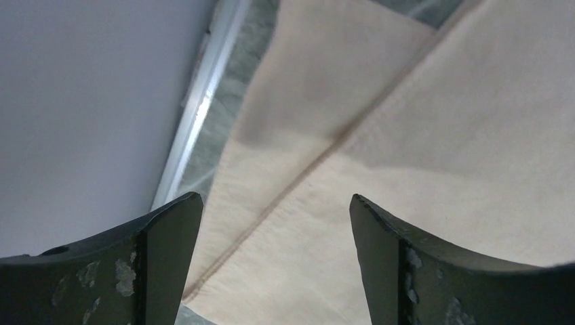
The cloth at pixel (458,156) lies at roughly 16.6 cm from the camera.
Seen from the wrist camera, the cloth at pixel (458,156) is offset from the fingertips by 10.4 cm right.
